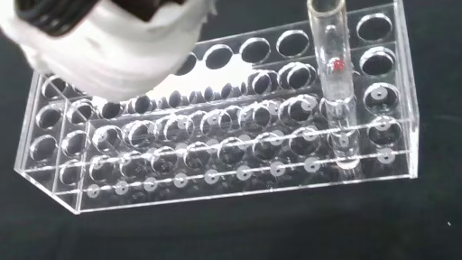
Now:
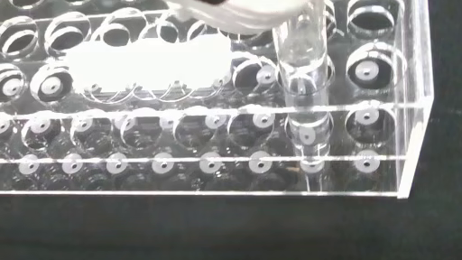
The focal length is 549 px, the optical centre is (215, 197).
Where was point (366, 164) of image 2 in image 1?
[386, 158]
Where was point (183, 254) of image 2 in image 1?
[266, 232]
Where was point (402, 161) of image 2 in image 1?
[409, 153]
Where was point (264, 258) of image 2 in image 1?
[323, 229]
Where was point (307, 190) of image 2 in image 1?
[346, 179]
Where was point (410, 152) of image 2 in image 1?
[412, 147]
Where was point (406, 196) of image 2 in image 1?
[416, 176]
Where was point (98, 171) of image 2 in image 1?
[199, 183]
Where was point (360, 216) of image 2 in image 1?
[386, 194]
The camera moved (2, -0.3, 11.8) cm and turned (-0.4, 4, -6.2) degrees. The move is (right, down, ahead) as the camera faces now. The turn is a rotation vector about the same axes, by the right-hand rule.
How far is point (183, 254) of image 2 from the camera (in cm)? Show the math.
Match in image 1: (266, 232)
Lens distortion: small
With the camera's turn undone = (266, 232) rotated by (0.4, -4, 6.2) degrees = (224, 231)
Shift in x = 224 - 183 = 41 px
Pixels from centre = 224 - 215 = 9 px
Depth = (focal length * move right - pixels from centre * move ahead) / shift = (549 * 2 - 9 * 11.8) / 41 = (1098 - 106.2) / 41 = 991.8 / 41 = 24.2 cm
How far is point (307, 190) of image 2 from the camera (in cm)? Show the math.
Match in image 1: (346, 179)
Lens distortion: small
With the camera's turn undone = (346, 179) rotated by (0.4, -4, 6.2) degrees = (308, 187)
Shift in y = 187 - 190 = -3 px, too small to triangulate
Depth ≈ 24.9 cm
